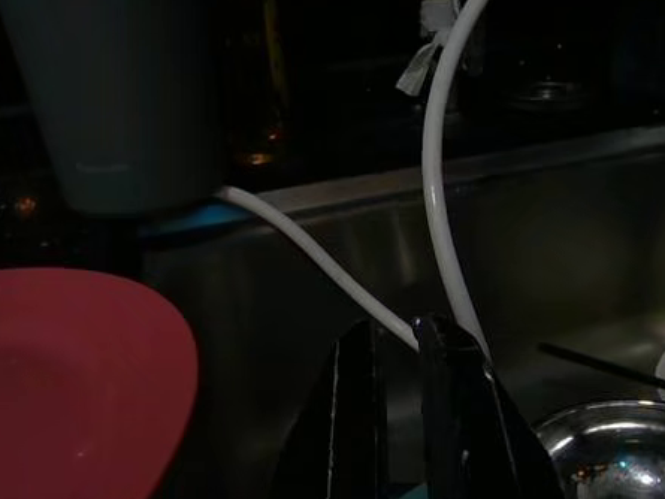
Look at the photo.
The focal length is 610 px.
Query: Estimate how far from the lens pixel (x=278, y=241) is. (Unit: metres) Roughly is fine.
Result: approximately 0.43 metres
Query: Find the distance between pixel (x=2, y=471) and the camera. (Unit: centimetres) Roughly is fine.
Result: approximately 18 centimetres
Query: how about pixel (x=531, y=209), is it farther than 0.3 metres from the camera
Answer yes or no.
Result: yes
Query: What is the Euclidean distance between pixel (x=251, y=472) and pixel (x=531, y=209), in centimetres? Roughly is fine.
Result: approximately 28 centimetres
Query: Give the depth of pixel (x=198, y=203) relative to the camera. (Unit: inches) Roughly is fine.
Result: approximately 16 inches
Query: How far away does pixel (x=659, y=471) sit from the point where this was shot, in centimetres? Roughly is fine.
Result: approximately 35 centimetres
